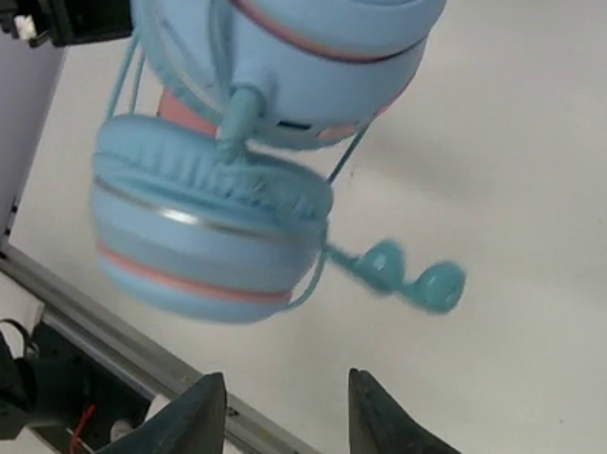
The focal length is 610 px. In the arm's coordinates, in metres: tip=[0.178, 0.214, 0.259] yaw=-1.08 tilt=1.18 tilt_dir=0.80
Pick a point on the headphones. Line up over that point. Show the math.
Headphones: pixel (279, 40)
Going straight down, the gripper lands at: (549, 408)
Offset right in the image ~ 0.018 m (measured parallel to the ground, though from here the point appears left of the landing spot)
Offset up in the image ~ 0.073 m
Image right, in the arm's axes = (cos(yaw), sin(yaw)) = (cos(-1.08), sin(-1.08)) = (0.471, -0.882)
Image up, in the arm's axes = (-sin(yaw), cos(yaw)) = (0.882, 0.471)
Move = offset right * image right + offset up * image up = 0.018 * (0.471, -0.882) + 0.073 * (0.882, 0.471) = (0.073, 0.019) m
Goal = tip + move = (0.178, 0.214) + (0.073, 0.019) = (0.251, 0.233) m
Distance to move = sqrt(0.073**2 + 0.019**2) = 0.075 m
Lined up before the move (within 0.02 m)? 0.075 >= 0.02, so no
